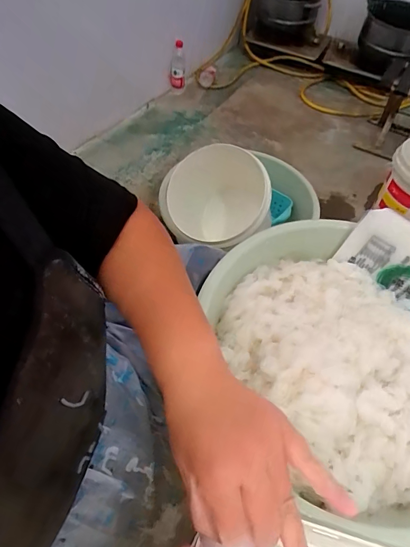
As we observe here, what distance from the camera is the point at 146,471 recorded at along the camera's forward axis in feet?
1.53

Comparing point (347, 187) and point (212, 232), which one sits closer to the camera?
point (212, 232)

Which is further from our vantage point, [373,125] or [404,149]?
[373,125]

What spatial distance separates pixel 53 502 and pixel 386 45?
2057 mm

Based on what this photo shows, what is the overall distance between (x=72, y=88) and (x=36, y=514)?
1722mm

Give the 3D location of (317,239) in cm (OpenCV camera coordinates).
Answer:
(20.3, -6.1, 66.5)

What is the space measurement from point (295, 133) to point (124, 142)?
2.505ft

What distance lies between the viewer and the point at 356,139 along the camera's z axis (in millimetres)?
1544

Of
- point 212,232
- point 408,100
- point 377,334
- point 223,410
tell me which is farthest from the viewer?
point 408,100

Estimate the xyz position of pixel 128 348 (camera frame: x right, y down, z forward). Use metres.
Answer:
(-0.110, 0.107, 0.529)

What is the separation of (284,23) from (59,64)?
3.563 feet

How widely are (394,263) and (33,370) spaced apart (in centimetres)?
60.1

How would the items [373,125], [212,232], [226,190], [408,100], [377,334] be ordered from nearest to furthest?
[377,334] → [226,190] → [212,232] → [408,100] → [373,125]

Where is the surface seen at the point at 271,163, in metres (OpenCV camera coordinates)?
(0.219, -0.364, 1.216)

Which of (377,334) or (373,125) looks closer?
(377,334)

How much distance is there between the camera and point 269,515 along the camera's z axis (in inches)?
9.45

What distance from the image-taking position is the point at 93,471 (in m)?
0.36

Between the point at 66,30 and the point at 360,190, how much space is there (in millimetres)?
1279

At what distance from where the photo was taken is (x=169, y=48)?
166.5 centimetres

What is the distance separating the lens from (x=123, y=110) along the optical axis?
165.4cm

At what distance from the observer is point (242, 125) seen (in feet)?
5.41

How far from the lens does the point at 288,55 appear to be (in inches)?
75.33

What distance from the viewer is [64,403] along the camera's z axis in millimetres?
268
